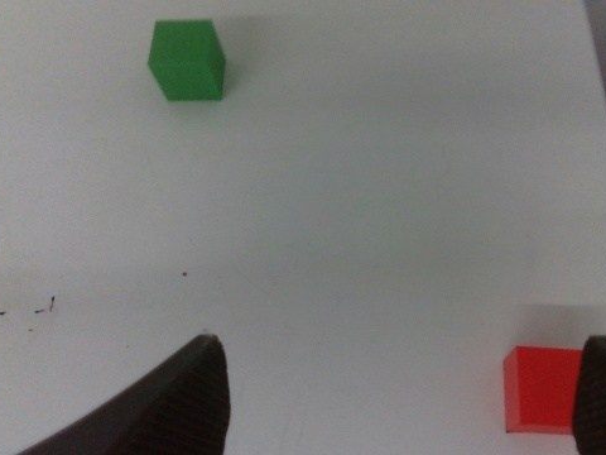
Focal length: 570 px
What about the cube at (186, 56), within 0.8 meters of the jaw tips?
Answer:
Yes
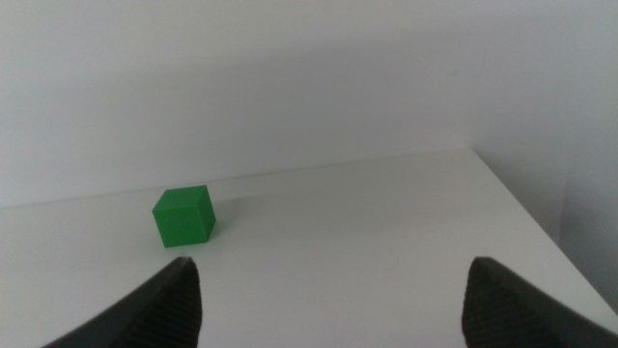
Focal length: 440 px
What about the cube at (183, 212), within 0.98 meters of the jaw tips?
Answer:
Yes
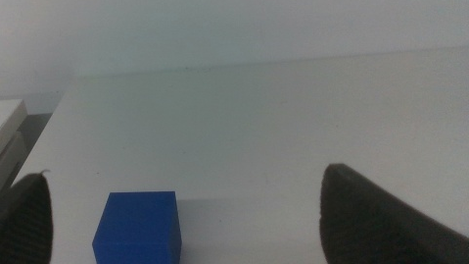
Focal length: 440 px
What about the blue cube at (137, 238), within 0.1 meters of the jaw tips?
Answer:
No
